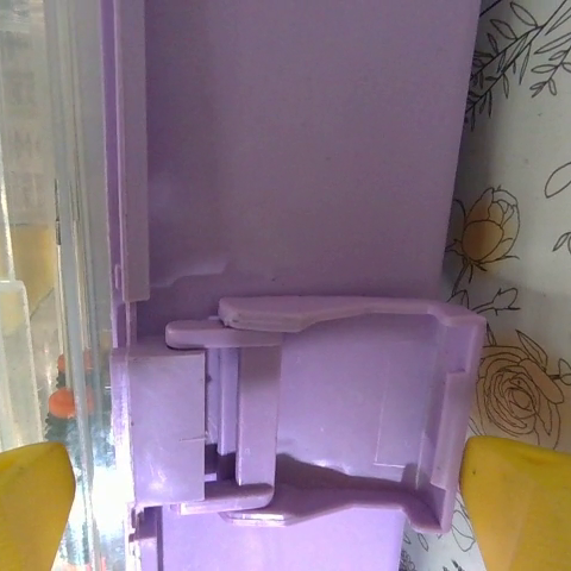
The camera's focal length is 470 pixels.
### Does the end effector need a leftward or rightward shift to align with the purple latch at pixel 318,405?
right

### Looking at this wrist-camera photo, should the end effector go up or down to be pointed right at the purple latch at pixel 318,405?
up

